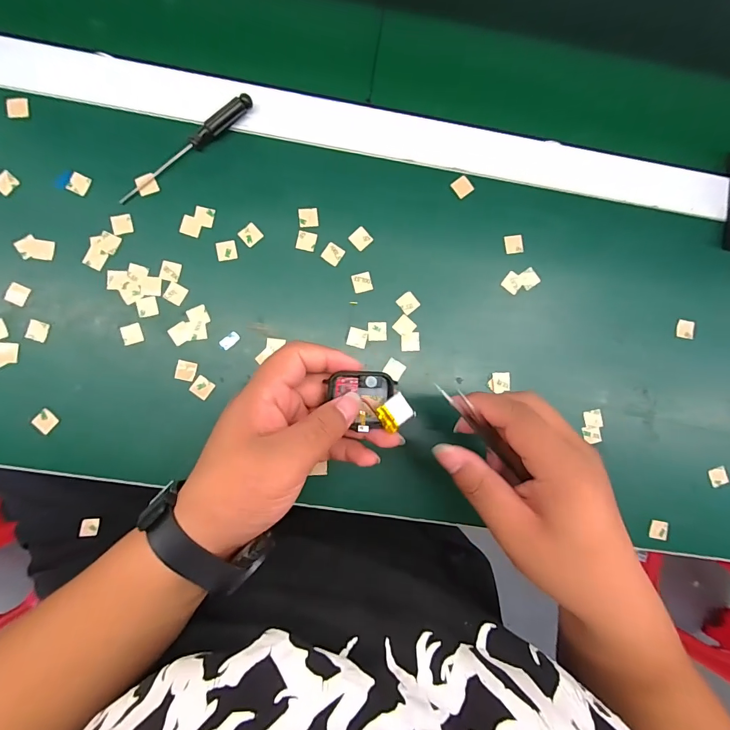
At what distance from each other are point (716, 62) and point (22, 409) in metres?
1.896

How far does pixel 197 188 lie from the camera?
32.3 centimetres

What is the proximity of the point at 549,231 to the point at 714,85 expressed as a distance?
1.518 m

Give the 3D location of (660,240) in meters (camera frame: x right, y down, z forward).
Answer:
(0.263, -0.111, 0.349)

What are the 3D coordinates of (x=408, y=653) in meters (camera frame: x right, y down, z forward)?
(0.026, 0.172, 0.233)

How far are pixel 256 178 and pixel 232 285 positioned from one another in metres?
0.091

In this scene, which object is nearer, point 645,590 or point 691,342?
point 645,590

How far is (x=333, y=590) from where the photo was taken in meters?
0.274

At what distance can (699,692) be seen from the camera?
0.273 m

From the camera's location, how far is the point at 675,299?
13.79 inches

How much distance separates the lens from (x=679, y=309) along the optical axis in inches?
13.76

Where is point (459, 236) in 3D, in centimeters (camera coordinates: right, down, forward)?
(8.1, -11.1, 33.7)

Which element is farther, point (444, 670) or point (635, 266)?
point (635, 266)

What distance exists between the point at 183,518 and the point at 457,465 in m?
0.161

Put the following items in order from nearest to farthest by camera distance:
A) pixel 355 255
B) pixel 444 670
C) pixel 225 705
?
pixel 225 705, pixel 444 670, pixel 355 255

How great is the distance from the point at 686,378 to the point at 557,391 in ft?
0.390

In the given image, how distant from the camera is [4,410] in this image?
308mm

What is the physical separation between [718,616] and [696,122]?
60.68 inches

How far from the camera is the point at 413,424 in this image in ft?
1.103

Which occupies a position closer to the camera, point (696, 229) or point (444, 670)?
point (444, 670)

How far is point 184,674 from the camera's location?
205mm

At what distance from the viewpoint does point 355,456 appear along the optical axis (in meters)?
0.260

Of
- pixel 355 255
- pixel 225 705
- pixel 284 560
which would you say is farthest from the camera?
pixel 355 255
